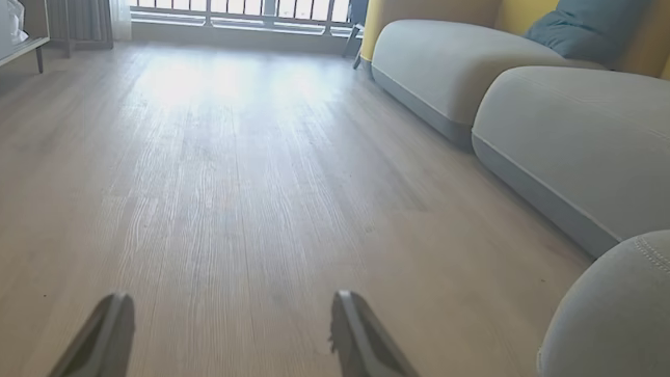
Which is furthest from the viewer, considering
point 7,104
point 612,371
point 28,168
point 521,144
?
point 7,104

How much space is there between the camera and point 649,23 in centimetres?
187.3

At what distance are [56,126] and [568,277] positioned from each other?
1650 millimetres

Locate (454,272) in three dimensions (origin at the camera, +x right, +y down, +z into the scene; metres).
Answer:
(0.263, 0.191, 1.196)

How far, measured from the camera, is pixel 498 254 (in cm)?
130.8

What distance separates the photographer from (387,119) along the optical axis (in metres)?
2.301

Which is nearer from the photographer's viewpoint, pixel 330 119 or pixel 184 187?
pixel 184 187

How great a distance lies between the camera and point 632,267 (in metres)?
0.628

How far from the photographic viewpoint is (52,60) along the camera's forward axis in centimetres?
261.3

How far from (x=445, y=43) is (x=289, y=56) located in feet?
4.709

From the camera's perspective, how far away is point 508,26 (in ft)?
8.906

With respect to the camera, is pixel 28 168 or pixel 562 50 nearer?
pixel 28 168

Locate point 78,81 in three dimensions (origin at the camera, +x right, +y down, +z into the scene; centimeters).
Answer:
(-120.4, -51.3, 231.6)

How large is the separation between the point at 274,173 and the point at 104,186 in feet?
1.658

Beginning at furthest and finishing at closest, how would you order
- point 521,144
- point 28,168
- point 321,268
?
point 521,144 → point 28,168 → point 321,268

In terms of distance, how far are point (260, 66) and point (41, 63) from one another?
117.1cm

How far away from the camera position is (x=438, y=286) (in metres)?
1.128

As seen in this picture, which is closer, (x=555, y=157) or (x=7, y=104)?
(x=555, y=157)

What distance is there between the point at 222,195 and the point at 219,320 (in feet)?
1.782

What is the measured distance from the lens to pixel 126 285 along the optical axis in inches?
37.29

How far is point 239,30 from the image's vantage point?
11.655ft

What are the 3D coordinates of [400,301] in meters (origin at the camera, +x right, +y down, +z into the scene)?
(0.129, 0.229, 1.050)

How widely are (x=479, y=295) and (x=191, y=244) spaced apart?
63.0 centimetres
